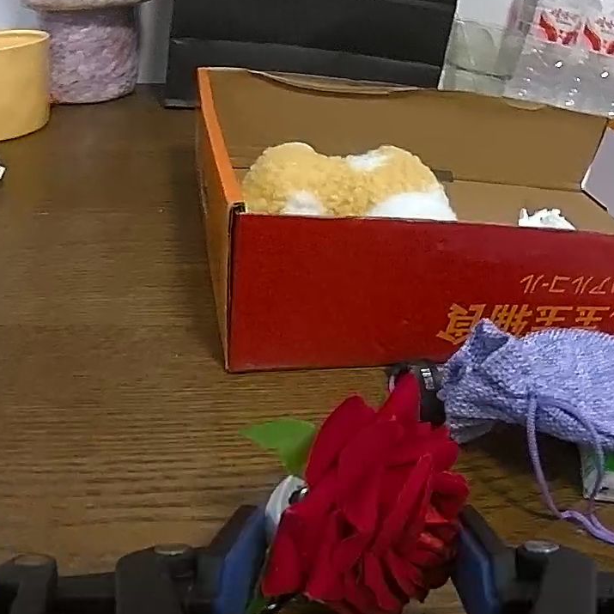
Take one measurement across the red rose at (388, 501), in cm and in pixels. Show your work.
True size ≈ 3.4 cm
Edges: (304, 474), (456, 523)
Apparent size = √((456 − 304)² + (523 − 474)²) = 160 px
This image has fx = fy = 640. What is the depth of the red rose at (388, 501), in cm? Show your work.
Distance from the camera = focal length × true size ÷ apparent size = 640 × 3.4 ÷ 160 = 13.6 cm
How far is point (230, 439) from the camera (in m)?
0.227
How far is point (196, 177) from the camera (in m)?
0.411
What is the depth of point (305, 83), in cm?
39.8
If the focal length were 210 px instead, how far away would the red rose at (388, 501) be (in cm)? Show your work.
Distance from the camera = focal length × true size ÷ apparent size = 210 × 3.4 ÷ 160 = 4.5 cm
